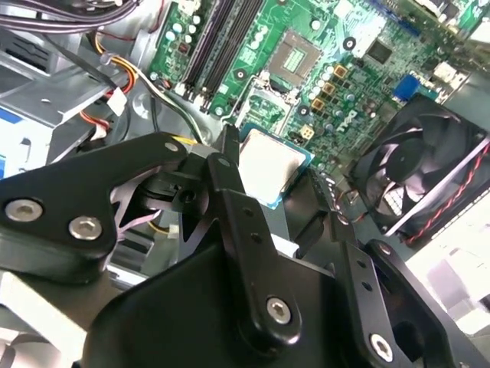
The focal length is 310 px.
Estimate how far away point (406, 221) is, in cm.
21.1
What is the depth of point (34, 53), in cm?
28.7
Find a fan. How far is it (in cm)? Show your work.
Pixel: (414, 164)
Edges: (373, 216), (457, 115)
Size in pixels = √((457 − 373)² + (216 − 115)²) = 131 px
Actual size ≈ 9.2 cm
Distance from the camera = focal length × actual size ÷ size in pixels = 310 × 9.2 ÷ 131 = 21.8 cm
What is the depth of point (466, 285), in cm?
31.3
